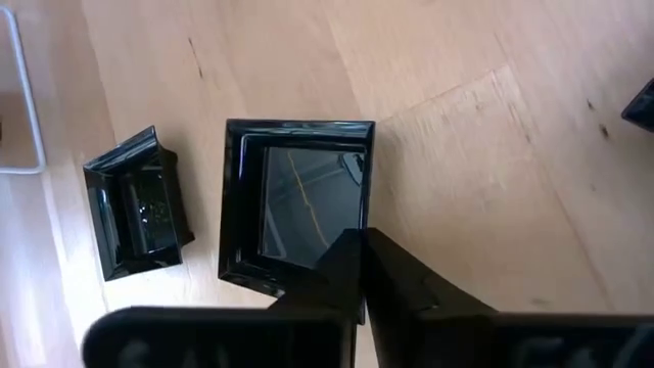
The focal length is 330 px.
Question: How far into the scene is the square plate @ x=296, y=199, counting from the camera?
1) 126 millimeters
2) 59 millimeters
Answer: 1

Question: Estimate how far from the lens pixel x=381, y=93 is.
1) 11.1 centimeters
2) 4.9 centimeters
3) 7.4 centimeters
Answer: 1

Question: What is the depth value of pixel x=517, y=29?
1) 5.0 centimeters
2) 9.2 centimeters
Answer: 2

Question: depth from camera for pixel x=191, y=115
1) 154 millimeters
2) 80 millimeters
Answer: 1

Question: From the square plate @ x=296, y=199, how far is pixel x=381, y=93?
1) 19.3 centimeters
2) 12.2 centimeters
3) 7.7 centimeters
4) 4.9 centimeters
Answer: 4

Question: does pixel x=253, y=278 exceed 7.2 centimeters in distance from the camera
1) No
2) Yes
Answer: 2

